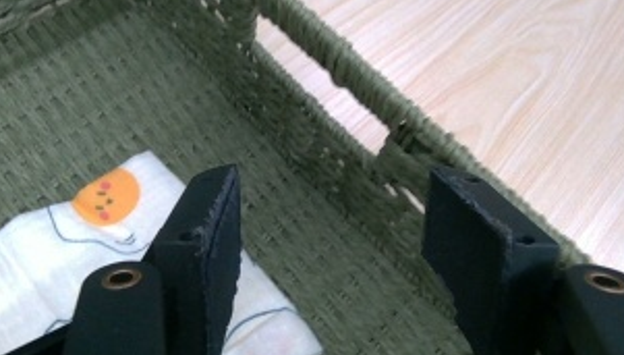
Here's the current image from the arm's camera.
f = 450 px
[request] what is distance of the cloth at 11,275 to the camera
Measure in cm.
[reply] 20.3 centimeters
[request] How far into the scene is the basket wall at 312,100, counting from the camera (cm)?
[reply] 20.8 centimeters
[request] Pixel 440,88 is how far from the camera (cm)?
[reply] 31.1 centimeters
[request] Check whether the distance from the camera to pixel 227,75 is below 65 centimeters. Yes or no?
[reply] yes
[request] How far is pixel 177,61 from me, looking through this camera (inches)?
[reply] 11.3 inches
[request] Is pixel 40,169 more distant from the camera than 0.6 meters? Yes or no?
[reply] no
